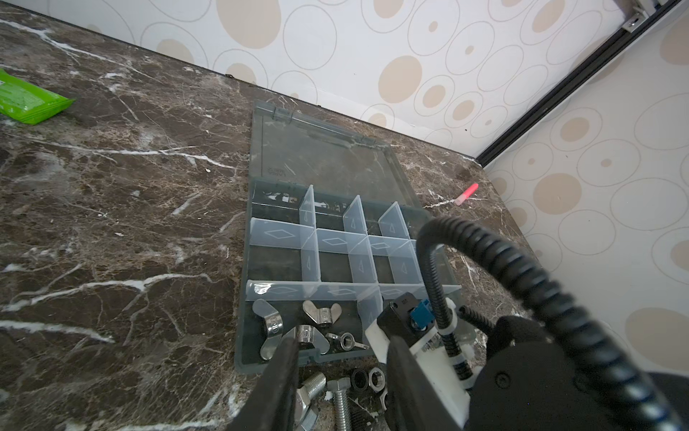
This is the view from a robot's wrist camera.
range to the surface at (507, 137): 75.1 cm
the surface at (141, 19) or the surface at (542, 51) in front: the surface at (141, 19)
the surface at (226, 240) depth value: 29.4 cm
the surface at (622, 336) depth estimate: 52.5 cm
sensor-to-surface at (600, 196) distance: 57.6 cm
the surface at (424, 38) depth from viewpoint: 50.9 cm
